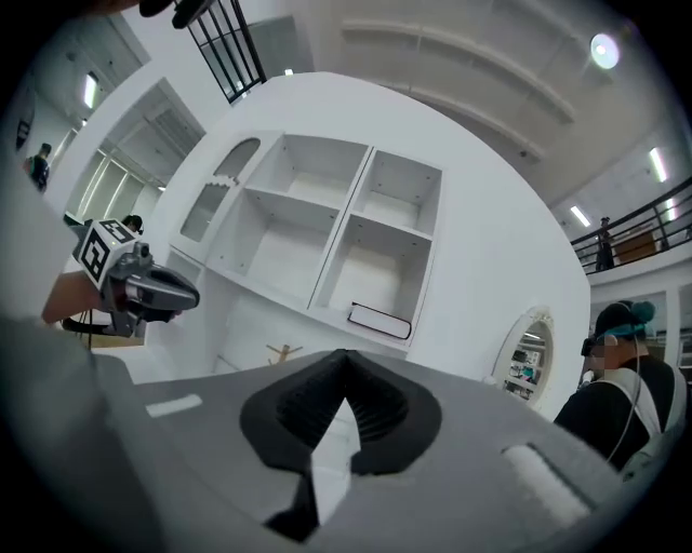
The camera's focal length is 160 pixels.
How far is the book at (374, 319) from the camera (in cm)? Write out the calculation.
Physical span ~ 16.4 cm
Edge pixels: (349, 311), (410, 332)
Span in the image = sqrt((410 - 349)**2 + (332 - 311)**2) = 65 px
Distance = focal length * physical span / span in the image = 160 * 16.4 / 65 = 40.4 cm
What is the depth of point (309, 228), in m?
0.698
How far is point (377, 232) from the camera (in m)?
0.522
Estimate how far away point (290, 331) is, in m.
0.640
